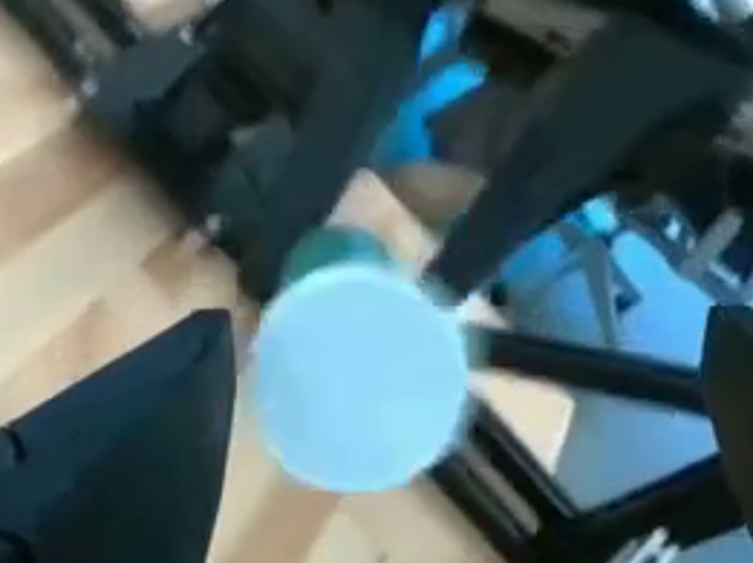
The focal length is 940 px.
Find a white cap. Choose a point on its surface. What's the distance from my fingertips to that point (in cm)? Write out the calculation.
Where the fingertips would meet: at (471, 351), depth: about 11.0 cm
White cap: at (359, 376), depth: about 11.1 cm
Forward = object depth - fingertip depth = 11.1 - 11.0 = 0.1 cm
Right of the fingertips: about -1.3 cm
Down from the fingertips: about 0.3 cm
Straight-line distance = sqrt(forward^2 + right^2 + down^2) = sqrt(0.1^2 + (-1.3)^2 + 0.3^2) = 1.3 cm
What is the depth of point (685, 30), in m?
0.170
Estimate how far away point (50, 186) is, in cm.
51.2
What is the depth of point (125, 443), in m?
0.073
